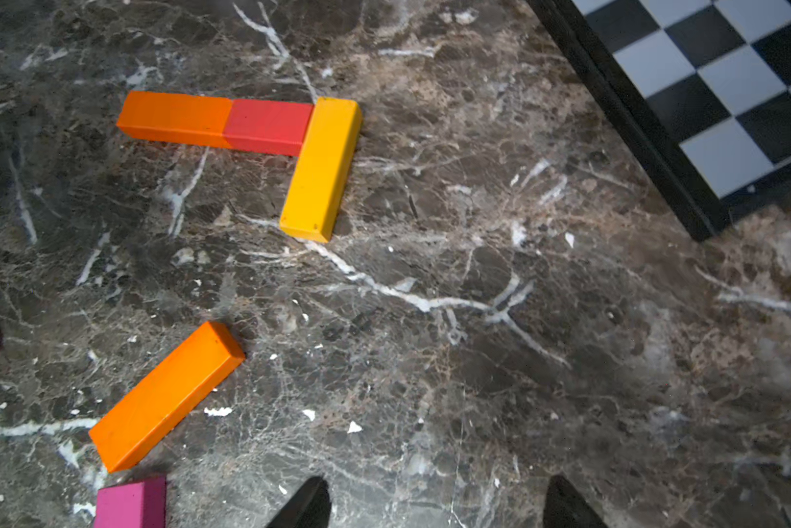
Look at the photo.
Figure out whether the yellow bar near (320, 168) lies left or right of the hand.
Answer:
Left.
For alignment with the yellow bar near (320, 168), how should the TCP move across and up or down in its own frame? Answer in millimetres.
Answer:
Left: 74 mm / up: 64 mm.
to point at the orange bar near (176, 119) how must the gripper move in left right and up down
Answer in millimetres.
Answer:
Left: 185 mm / up: 91 mm.
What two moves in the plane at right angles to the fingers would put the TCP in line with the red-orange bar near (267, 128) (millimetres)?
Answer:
Left: 115 mm / up: 86 mm.
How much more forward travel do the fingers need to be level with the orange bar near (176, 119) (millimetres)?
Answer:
200 mm.
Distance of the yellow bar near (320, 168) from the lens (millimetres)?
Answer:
213 mm.
